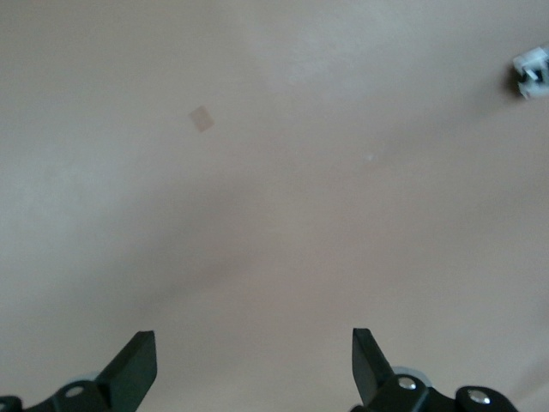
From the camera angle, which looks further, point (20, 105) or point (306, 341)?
point (306, 341)

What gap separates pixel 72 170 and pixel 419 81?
0.50 meters

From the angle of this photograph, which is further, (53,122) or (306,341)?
(306,341)

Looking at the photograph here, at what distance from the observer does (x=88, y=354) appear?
21.32 inches

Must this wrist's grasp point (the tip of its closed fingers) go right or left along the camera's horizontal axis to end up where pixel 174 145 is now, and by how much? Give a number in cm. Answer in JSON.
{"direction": "left", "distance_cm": 13.2}

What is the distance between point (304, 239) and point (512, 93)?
36.4cm

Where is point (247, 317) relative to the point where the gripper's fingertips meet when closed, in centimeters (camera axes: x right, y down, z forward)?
(-3.8, 11.3, 37.7)

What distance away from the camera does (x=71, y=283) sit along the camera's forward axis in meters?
0.51

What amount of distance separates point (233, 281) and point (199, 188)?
155mm

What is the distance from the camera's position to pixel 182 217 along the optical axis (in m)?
0.49

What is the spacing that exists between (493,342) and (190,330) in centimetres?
53.0

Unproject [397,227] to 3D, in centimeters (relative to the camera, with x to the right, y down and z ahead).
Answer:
(18.7, 2.7, 51.5)

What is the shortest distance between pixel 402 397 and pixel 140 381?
0.330ft

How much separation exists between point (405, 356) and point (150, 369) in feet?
1.81

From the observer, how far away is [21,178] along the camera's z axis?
45.9 cm

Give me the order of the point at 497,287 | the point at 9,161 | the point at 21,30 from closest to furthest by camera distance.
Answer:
the point at 21,30, the point at 9,161, the point at 497,287

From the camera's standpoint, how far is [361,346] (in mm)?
132

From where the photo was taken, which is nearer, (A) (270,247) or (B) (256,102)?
(B) (256,102)

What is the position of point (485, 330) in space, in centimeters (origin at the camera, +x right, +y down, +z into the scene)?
(36.6, 21.1, 57.8)

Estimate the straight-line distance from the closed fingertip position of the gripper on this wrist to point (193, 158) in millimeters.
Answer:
348

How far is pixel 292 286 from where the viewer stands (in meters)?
0.53

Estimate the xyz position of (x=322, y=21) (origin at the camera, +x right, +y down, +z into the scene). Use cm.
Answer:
(5.9, -24.6, 43.0)

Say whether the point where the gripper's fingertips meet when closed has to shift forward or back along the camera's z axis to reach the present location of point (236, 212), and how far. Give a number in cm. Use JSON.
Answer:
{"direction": "forward", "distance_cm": 32.8}

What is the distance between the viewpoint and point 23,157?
0.45 metres

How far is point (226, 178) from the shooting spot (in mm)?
478

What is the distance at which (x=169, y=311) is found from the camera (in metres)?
0.53

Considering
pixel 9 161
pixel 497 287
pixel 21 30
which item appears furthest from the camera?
pixel 497 287
